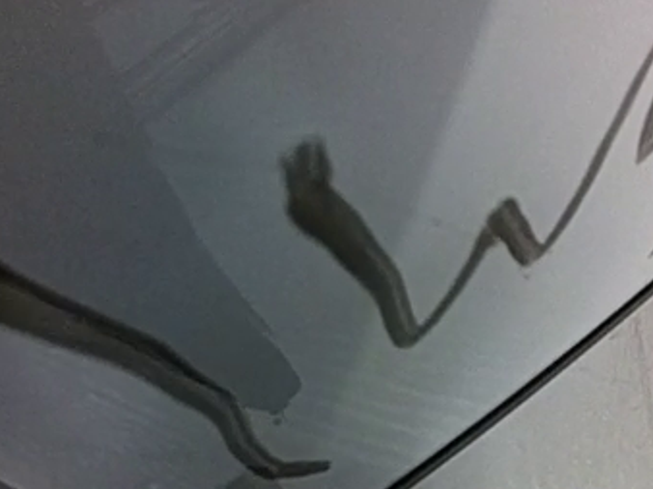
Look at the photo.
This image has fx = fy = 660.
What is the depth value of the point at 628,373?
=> 13.2 centimetres
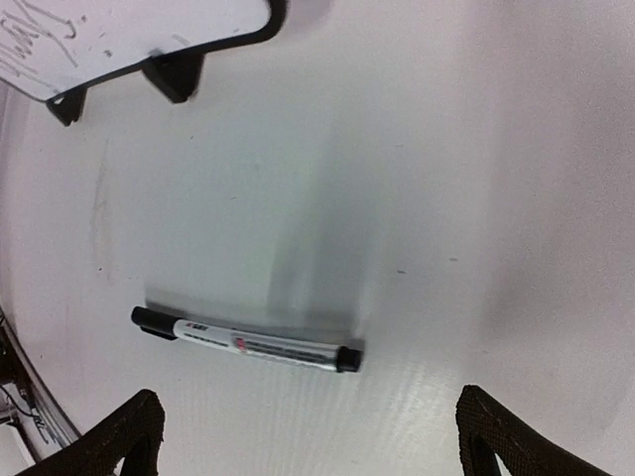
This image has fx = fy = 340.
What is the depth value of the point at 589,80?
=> 8.0 centimetres
